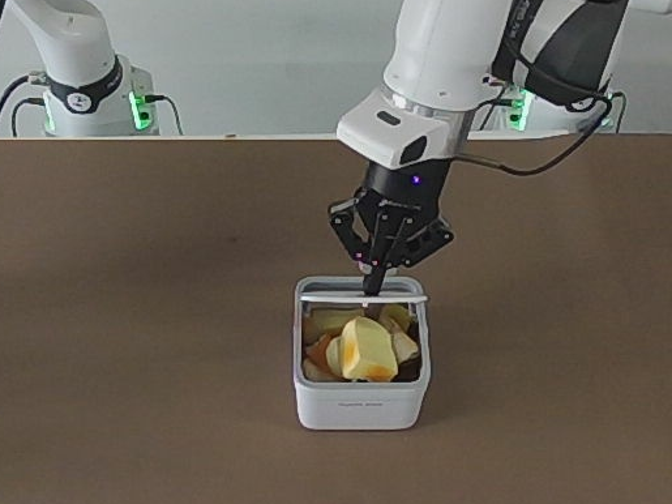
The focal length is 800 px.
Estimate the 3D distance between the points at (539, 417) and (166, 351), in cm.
47.1
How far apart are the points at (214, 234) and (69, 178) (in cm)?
24.8
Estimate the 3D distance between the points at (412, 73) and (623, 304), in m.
0.552
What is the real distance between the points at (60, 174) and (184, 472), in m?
0.528
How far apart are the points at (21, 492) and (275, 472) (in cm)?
28.7
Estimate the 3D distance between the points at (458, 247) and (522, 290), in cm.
11.0
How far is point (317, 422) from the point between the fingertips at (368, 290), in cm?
18.5
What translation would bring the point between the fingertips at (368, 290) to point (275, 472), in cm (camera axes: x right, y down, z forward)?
-10.4, 20.9, 8.6
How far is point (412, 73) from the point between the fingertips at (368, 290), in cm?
25.1
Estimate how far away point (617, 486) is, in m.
0.924
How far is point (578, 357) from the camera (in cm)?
102.3
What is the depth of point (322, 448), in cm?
94.4
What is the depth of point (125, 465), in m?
0.928
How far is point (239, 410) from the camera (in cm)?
97.0
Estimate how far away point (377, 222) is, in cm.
76.3
